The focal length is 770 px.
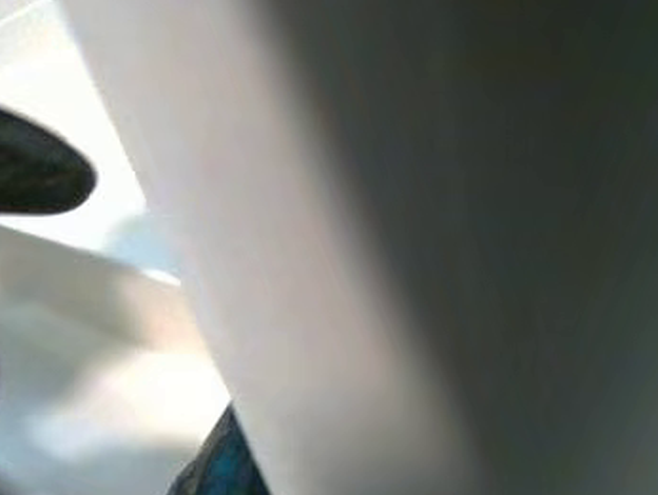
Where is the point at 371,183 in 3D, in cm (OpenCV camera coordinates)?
(0.3, -0.4, 4.7)

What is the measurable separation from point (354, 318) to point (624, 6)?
2.6 cm

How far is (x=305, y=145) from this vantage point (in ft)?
0.154

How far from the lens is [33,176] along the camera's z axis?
16.4cm

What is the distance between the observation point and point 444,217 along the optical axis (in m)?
0.046

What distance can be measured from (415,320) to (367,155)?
0.040 ft

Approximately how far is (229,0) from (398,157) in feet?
0.043

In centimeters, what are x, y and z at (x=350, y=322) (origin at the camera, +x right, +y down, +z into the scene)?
(0.2, 0.5, 5.3)

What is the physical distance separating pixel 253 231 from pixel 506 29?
2.2 centimetres

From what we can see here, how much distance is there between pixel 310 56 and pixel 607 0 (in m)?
0.017

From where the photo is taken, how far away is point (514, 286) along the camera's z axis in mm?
48

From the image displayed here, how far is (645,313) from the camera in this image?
0.159 ft

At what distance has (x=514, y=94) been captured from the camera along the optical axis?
0.136 feet

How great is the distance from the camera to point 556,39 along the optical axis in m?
0.039

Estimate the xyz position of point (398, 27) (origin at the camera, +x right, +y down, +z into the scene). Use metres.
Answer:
(0.004, -0.012, 0.041)

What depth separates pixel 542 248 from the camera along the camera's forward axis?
46mm

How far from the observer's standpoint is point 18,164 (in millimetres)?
163

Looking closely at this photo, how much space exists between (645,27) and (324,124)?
0.063ft
